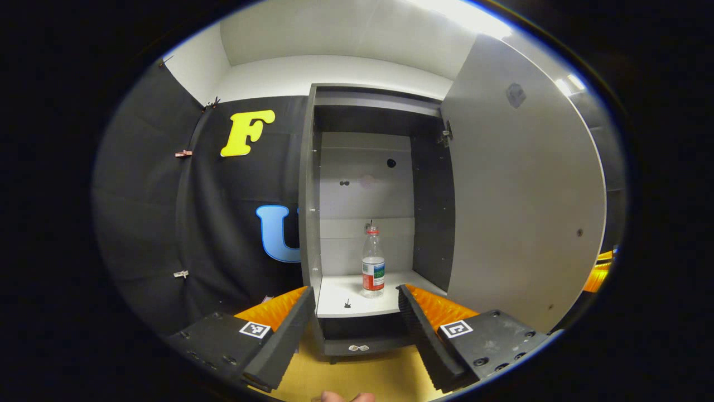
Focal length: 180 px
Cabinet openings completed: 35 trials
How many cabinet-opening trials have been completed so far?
35 trials
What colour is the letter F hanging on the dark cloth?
Yellow
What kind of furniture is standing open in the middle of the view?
A cabinet
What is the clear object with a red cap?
A plastic bottle
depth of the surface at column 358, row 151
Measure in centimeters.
65.6 cm
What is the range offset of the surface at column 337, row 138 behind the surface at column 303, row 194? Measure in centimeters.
32.0 cm
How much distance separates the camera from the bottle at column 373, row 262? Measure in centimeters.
43.7 cm
